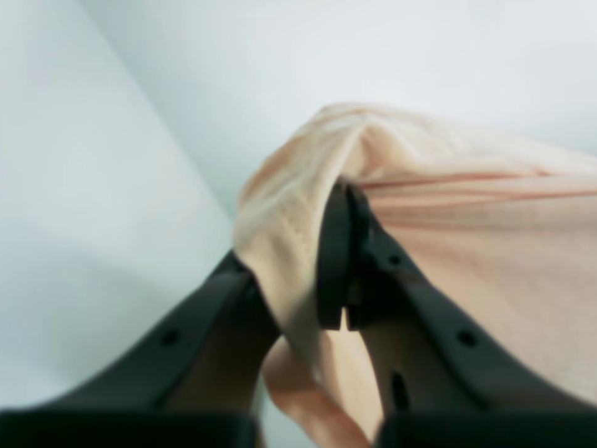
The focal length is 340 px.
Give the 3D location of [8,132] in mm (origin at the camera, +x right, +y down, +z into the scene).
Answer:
(-326, -104, 403)

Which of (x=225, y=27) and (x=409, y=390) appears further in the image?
(x=225, y=27)

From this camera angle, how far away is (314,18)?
1.527 feet

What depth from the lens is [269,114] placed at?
1.867 ft

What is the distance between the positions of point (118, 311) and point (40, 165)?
0.210 meters

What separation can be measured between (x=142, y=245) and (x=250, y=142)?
0.807 ft

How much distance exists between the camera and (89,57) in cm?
49.3

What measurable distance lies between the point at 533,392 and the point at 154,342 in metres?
0.066

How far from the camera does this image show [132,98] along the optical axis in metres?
0.539

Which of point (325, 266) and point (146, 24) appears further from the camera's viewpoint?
point (146, 24)

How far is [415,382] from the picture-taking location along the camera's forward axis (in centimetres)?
7.1

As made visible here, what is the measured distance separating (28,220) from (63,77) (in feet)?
0.633

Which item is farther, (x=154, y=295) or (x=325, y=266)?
(x=154, y=295)

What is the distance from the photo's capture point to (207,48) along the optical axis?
1.670 ft

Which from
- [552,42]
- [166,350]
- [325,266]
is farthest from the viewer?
[552,42]

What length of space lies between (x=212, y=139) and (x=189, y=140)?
1.71 inches

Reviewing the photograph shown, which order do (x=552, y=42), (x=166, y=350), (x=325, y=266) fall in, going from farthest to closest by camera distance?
(x=552, y=42)
(x=325, y=266)
(x=166, y=350)

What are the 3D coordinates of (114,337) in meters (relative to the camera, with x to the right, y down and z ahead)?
(-0.250, 0.156, 0.478)

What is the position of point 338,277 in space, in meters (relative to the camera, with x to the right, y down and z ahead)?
(0.012, 0.016, 0.099)

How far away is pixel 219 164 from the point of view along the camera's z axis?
0.646m

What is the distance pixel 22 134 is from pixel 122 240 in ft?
0.558

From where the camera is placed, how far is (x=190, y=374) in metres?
0.060

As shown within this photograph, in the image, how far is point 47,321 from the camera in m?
0.413
